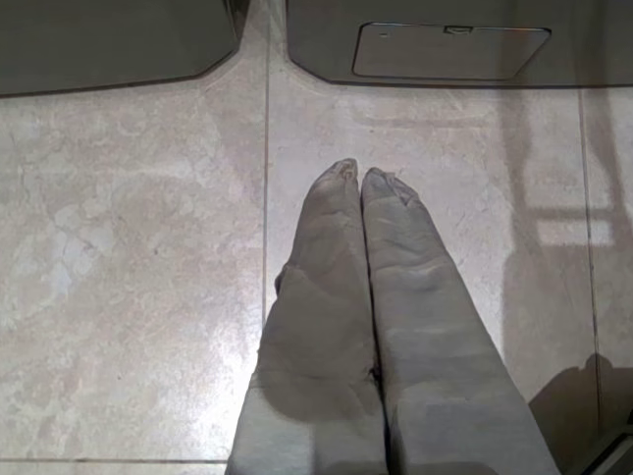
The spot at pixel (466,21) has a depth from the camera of 534 millimeters.
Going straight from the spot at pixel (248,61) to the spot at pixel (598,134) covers 378 millimeters.
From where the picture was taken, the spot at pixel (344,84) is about 680 millimeters away.
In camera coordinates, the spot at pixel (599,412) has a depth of 643 millimeters.
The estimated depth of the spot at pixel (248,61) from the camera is 686 millimeters.
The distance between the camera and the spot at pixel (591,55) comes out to 602 millimeters.
